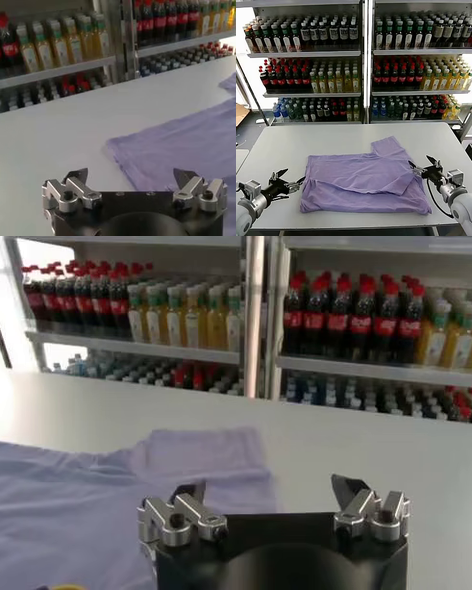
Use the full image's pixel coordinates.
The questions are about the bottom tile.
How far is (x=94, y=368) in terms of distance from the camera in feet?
4.295

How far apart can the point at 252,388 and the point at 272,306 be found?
256 mm

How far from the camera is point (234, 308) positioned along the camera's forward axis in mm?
1037

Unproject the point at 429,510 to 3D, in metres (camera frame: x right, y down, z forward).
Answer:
(0.207, 0.104, 0.322)

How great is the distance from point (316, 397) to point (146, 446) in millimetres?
821

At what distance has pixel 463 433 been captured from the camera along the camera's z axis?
45.7cm

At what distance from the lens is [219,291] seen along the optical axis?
1050mm

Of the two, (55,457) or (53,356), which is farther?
(53,356)

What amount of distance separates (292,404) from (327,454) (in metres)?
0.151

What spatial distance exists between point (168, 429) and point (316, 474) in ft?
0.738

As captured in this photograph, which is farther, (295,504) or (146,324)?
(146,324)

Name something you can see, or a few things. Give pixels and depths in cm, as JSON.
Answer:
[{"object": "sleeve", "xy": [203, 457], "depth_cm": 41.3}]

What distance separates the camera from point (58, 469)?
397 mm

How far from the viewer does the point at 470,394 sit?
1030mm

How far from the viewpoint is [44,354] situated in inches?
85.25

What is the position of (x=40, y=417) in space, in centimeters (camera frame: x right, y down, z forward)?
(-30.0, 0.7, 51.5)

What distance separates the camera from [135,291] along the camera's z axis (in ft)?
3.684

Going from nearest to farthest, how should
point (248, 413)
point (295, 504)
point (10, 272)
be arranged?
point (295, 504) < point (248, 413) < point (10, 272)
